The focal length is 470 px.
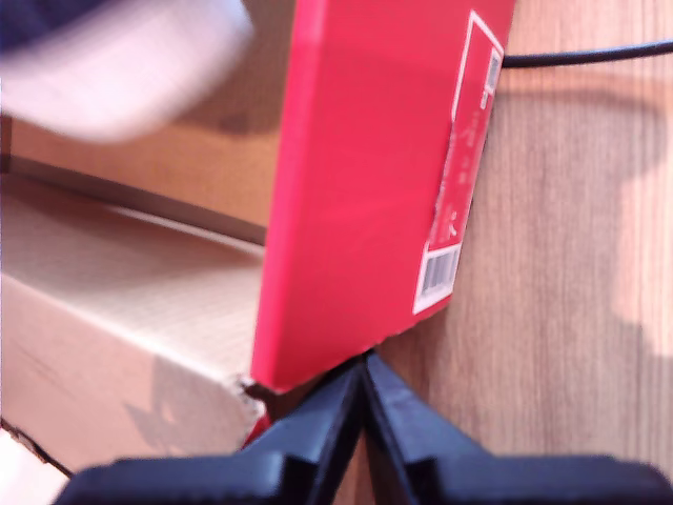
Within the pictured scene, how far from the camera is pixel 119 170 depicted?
28.0 cm

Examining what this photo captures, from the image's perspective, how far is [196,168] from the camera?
0.250 meters

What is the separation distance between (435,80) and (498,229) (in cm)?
7.9

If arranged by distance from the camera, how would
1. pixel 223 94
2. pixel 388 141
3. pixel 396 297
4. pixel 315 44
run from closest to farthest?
pixel 315 44 < pixel 388 141 < pixel 396 297 < pixel 223 94

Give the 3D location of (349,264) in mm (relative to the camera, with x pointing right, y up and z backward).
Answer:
(0, 0, -101)

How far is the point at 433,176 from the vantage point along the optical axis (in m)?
0.127

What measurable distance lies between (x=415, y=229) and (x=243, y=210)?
0.130 m

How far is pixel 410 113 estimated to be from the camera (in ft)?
0.350

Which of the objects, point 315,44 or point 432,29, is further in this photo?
point 432,29

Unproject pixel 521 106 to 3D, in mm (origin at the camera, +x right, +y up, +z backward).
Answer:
(62, 56, -172)

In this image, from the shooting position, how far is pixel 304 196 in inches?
3.33

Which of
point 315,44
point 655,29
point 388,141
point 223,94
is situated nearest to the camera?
point 315,44

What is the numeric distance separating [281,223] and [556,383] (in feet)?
0.432

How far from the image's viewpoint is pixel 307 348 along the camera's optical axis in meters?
0.099

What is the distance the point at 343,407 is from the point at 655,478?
2.23 inches

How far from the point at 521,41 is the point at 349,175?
0.376 feet

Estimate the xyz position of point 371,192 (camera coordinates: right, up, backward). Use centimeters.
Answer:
(0.5, 1.5, -10.0)

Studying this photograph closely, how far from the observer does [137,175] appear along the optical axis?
0.273 meters

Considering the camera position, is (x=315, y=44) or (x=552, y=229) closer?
(x=315, y=44)

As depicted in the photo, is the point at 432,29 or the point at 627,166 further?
the point at 627,166

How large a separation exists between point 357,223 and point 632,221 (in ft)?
0.352

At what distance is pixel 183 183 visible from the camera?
0.255m

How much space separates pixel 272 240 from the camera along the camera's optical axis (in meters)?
0.086
